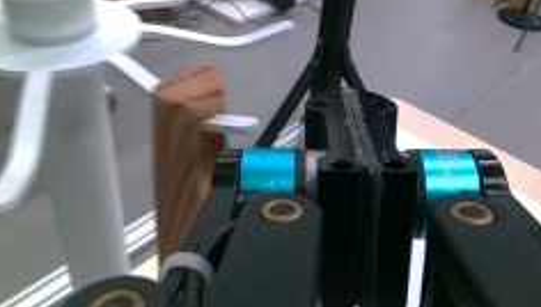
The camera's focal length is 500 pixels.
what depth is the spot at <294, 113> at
The spot at <294, 113> sits 1.77 meters from the camera.
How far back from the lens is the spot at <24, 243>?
From where the picture was taken, the spot at <24, 243> is about 1.34 meters away.
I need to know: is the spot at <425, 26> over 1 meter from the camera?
yep
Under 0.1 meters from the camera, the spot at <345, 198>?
yep
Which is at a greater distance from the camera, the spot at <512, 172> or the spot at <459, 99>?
From the camera's viewpoint, the farther of the spot at <512, 172> and the spot at <459, 99> is the spot at <459, 99>.
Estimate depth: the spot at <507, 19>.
From where the picture was taken, the spot at <507, 19> is about 2.61 meters away.
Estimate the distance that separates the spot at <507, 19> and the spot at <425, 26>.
distance from the spot at <507, 19> to the spot at <425, 26> is roughly 0.52 meters
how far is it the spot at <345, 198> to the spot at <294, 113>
Going straight from the spot at <345, 198> to the spot at <294, 113> covers 1.70 meters.
